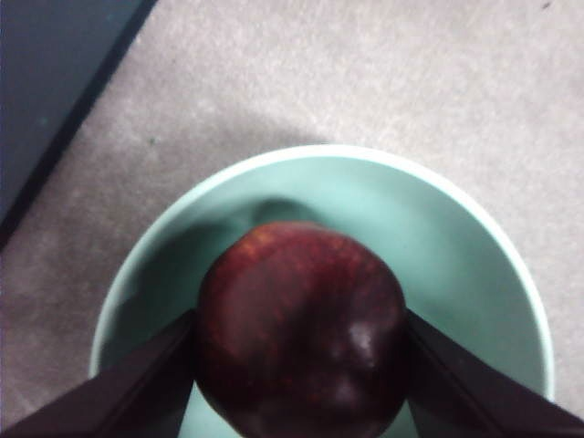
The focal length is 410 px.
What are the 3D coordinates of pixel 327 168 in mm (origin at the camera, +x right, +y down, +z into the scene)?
(9, -16, 126)

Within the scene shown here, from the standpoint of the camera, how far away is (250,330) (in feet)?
0.32

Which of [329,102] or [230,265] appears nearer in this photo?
[230,265]

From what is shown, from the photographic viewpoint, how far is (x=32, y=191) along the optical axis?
163 mm

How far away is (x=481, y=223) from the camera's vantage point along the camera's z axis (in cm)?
11.6

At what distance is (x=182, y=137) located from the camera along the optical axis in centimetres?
17.0

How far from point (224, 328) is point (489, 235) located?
0.250 feet

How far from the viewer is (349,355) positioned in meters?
0.10

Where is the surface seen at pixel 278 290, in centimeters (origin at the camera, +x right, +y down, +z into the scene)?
(-0.5, 1.7, 9.8)

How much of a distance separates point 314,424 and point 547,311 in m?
0.13

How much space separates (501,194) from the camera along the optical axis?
175 millimetres

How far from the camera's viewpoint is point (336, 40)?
17.8 cm

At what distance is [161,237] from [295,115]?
3.31 inches

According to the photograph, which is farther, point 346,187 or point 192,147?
point 192,147

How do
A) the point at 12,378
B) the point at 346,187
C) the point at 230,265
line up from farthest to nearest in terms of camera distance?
the point at 12,378, the point at 346,187, the point at 230,265

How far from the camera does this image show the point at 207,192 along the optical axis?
0.382 ft

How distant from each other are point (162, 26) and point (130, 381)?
148 millimetres
